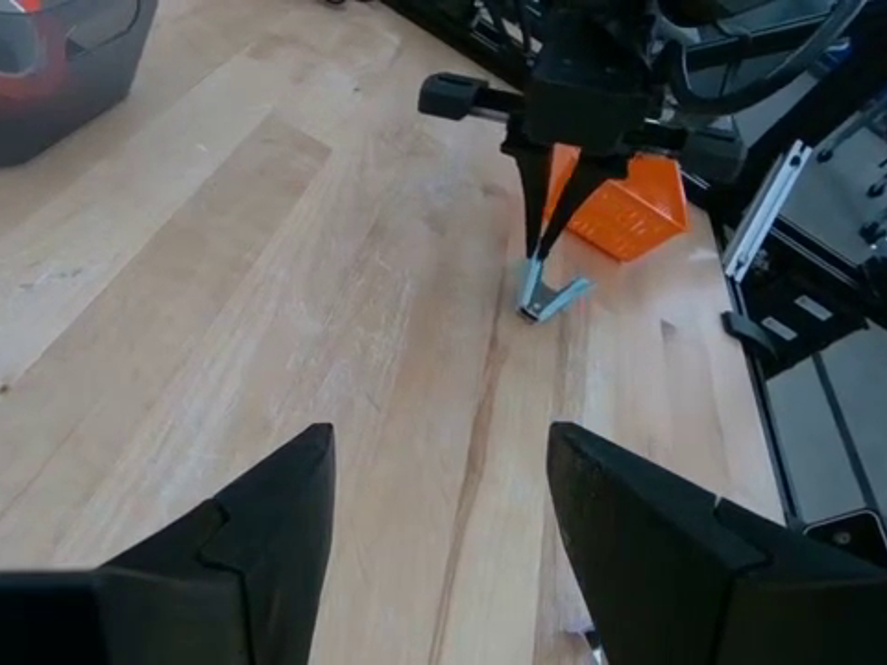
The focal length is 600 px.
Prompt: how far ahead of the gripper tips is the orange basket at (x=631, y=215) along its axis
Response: Estimated 367 millimetres.

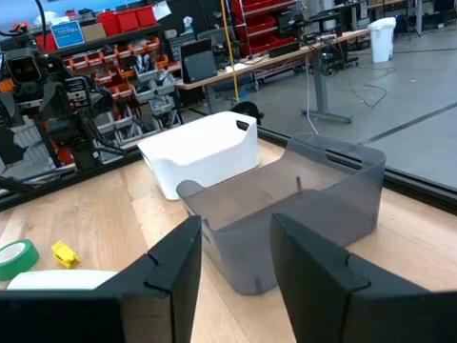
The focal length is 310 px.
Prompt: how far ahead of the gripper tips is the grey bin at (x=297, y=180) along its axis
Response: Estimated 303 millimetres.

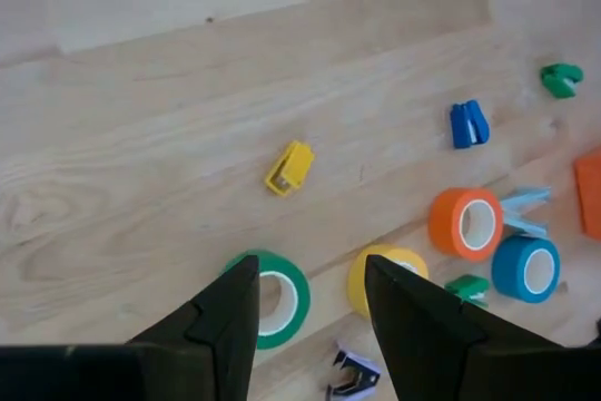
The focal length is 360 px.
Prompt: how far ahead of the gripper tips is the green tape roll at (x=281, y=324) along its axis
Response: Estimated 104 millimetres.

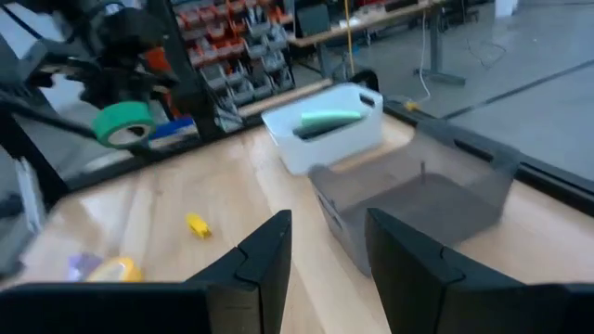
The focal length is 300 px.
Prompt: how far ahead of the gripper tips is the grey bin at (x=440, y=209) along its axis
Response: Estimated 156 millimetres.

